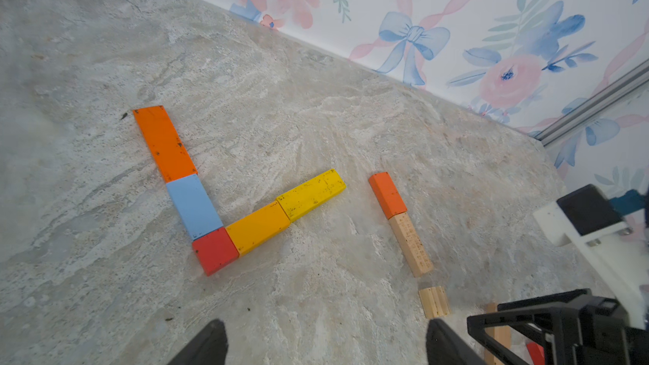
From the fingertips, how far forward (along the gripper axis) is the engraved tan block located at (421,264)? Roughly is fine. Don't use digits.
Eighteen centimetres

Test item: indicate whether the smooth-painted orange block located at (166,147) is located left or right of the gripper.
Left

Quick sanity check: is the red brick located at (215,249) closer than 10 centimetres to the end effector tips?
No

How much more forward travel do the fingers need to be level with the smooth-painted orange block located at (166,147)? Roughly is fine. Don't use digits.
Eighteen centimetres

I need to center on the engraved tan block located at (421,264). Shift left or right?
Right

